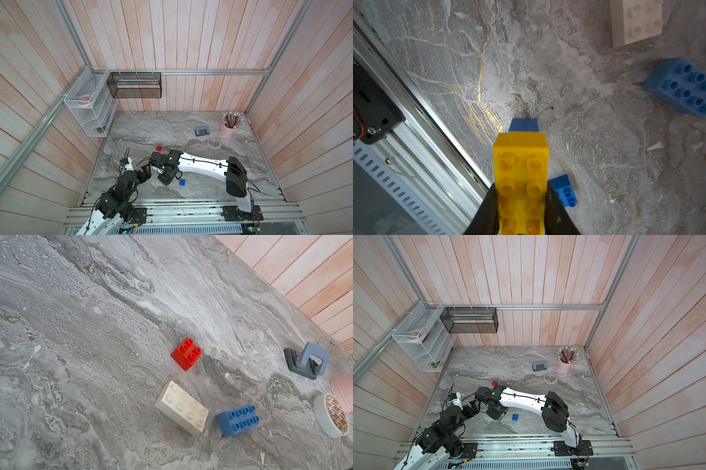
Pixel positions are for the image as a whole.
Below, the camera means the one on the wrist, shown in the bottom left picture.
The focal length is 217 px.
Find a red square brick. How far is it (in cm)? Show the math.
Position in the image: (186, 353)
Opposite edges: (177, 362), (196, 345)
Span in pixels = sqrt((196 - 177)^2 + (362 - 345)^2) = 25 px
Physical span: about 3.7 cm
Depth = focal length * physical span / span in pixels = 217 * 3.7 / 25 = 32.1 cm
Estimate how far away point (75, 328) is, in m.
0.246
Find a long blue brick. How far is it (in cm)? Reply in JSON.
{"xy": [238, 419], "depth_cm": 30.6}
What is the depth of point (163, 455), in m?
0.245
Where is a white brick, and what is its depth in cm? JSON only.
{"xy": [183, 407], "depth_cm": 26.0}
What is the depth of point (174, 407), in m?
0.256
